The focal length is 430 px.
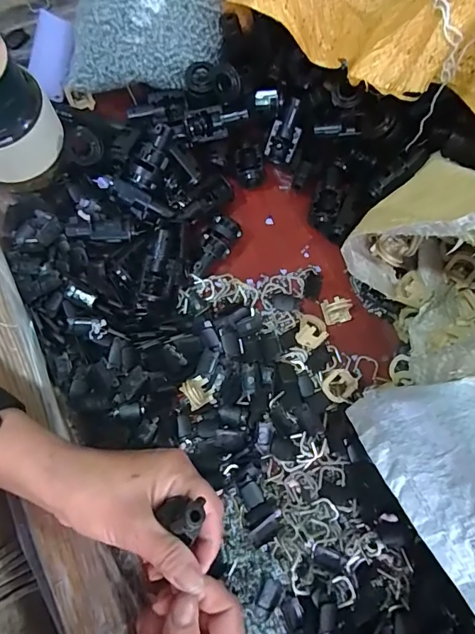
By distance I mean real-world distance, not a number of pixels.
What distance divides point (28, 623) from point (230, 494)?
17.2cm

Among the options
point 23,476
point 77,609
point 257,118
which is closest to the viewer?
point 23,476

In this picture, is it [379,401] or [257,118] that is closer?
[379,401]

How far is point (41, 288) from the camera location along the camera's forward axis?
328mm

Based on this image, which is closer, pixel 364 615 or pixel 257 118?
pixel 364 615

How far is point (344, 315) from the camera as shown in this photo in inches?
13.91

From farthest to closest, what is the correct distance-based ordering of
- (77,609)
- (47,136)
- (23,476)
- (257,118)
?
(257,118), (47,136), (77,609), (23,476)

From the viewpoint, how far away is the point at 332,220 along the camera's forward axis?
35.4 centimetres

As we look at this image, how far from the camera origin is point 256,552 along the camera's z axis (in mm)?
301

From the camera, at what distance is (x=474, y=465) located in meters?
0.231

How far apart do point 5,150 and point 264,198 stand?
0.203m

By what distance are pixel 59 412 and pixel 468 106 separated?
0.376 meters

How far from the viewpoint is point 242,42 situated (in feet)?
1.159

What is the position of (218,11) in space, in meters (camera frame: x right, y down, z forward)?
(-0.015, -0.240, 0.340)

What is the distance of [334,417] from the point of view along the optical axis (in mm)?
333

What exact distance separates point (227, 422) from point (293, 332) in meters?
0.087

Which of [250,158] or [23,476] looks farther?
[250,158]

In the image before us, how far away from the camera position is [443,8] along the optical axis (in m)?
0.245

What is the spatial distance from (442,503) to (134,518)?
0.575ft

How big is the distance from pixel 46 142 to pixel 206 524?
0.969ft

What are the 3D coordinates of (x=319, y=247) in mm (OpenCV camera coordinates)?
(70, -60, 369)

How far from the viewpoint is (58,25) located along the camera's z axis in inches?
13.67

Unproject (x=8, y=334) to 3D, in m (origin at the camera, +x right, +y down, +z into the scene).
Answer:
(-0.173, 0.013, 0.326)
